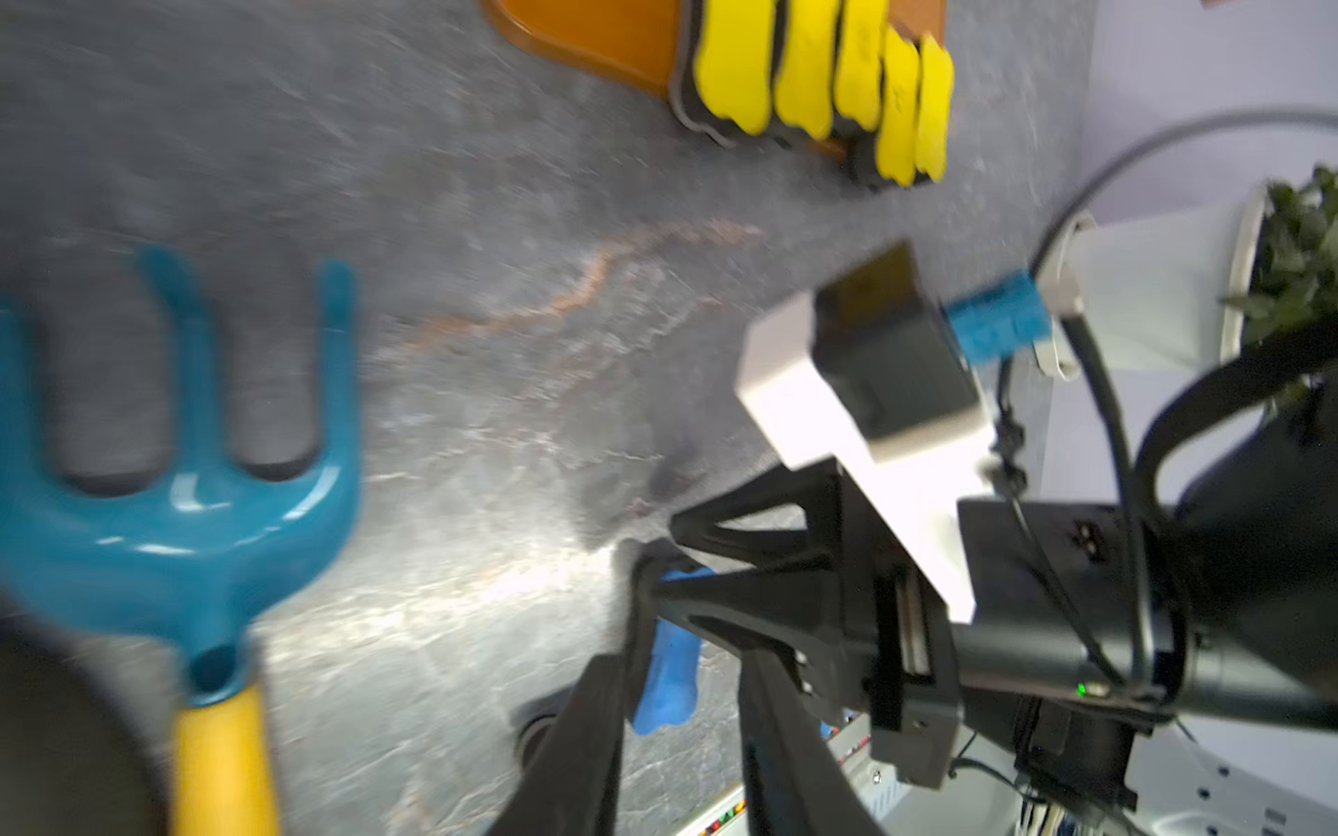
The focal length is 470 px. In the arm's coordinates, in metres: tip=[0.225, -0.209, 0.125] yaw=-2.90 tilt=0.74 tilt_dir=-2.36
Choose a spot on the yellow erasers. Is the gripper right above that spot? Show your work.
Yellow erasers: pixel (730, 65)
Where the gripper would land: (499, 525)
Error right in the picture ≈ 0.084 m
Error up in the picture ≈ 0.167 m
Picture right, in the arm's axes = (cos(yaw), sin(yaw)) = (cos(-2.90), sin(-2.90)) = (-0.971, -0.239)
Picture up, in the arm's axes = (-sin(yaw), cos(yaw)) = (0.239, -0.971)
Move = error right × picture right + error up × picture up = 0.084 × (-0.971, -0.239) + 0.167 × (0.239, -0.971) = (-0.042, -0.182) m
Target = tip + move = (0.225, -0.209) + (-0.042, -0.182) = (0.183, -0.391) m
Length of the move = √((-0.042)² + (-0.182)²) = 0.187 m
Lined up (within 0.02 m)? 0.187 ≥ 0.02, so no
